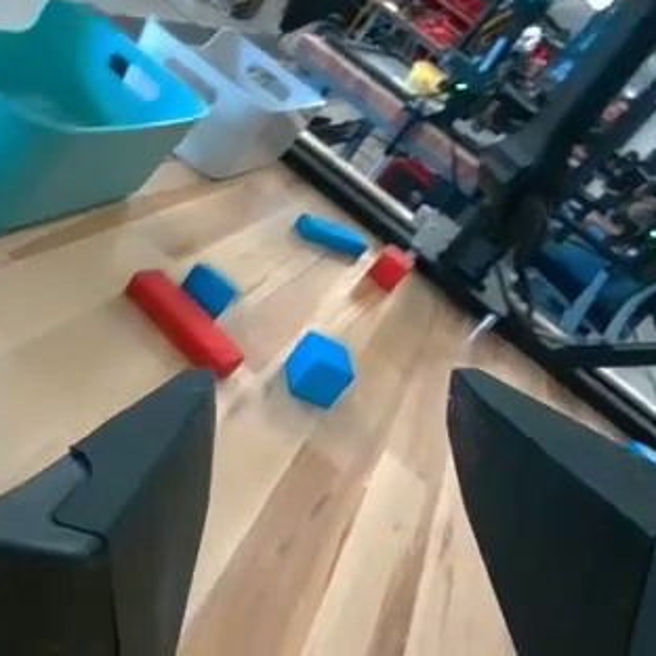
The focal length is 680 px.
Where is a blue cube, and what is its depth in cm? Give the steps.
Pixel: (320, 366)
Edges: (302, 402), (334, 338)
Span in pixels = sqrt((334 - 302)^2 + (402 - 338)^2) = 72 px
Actual span ≈ 4.3 cm
Depth = focal length * actual span / span in pixels = 680 * 4.3 / 72 = 40.6 cm
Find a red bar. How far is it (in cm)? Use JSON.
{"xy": [183, 316], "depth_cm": 37.8}
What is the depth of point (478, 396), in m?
0.095
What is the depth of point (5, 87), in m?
0.476
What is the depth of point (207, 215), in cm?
53.6
